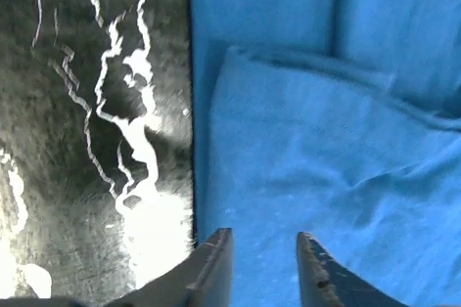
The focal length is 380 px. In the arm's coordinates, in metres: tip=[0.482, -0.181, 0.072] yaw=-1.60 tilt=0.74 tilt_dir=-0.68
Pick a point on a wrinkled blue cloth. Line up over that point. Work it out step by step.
Wrinkled blue cloth: at (356, 122)
Going straight down, the gripper lands at: (216, 204)
Error right in the image ≈ 0.076 m
Error up in the image ≈ 0.038 m
Image right, in the arm's axes = (cos(yaw), sin(yaw)) = (cos(-1.60), sin(-1.60)) = (-0.029, -1.000)
Image up, in the arm's axes = (-sin(yaw), cos(yaw)) = (1.000, -0.029)
Move = error right × image right + error up × image up = 0.076 × (-0.029, -1.000) + 0.038 × (1.000, -0.029) = (0.036, -0.077) m
Target = tip + move = (0.482, -0.181) + (0.036, -0.077) = (0.518, -0.258) m
Length of the move = √(0.036² + (-0.077)²) = 0.085 m
Lined up before the move (within 0.02 m)? 0.085 ≥ 0.02, so no
